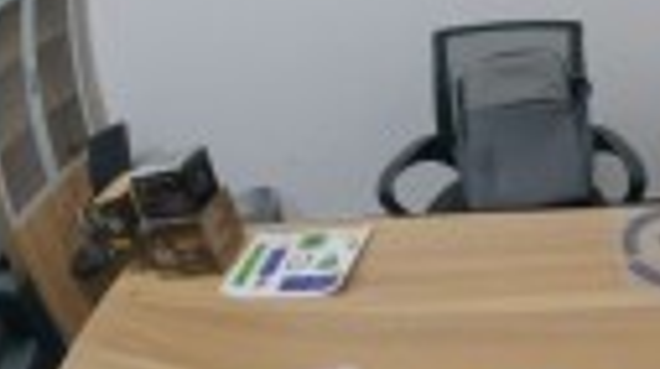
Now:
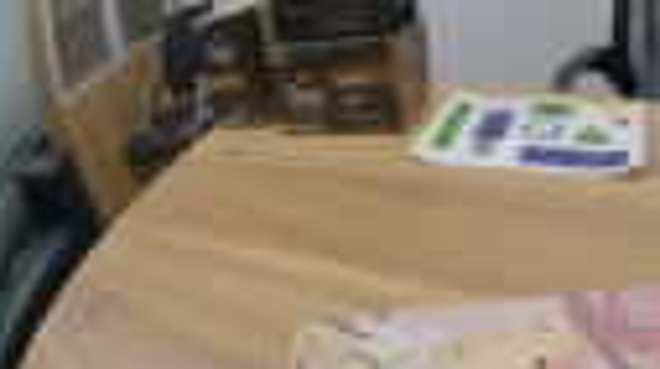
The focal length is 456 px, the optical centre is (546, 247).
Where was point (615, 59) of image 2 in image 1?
[440, 145]
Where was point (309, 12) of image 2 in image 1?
[155, 199]
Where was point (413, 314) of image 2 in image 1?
out of view
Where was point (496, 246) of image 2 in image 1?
[250, 353]
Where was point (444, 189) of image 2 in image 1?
[234, 316]
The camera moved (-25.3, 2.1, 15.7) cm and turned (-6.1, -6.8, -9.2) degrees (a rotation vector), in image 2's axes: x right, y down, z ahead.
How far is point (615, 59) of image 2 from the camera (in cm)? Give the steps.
Same point in image 1: (440, 145)
Lens distortion: too large to triangulate
Depth ≈ 105.0 cm
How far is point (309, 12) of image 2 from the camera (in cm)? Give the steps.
Same point in image 1: (155, 199)
Lens distortion: too large to triangulate
Depth ≈ 34.0 cm
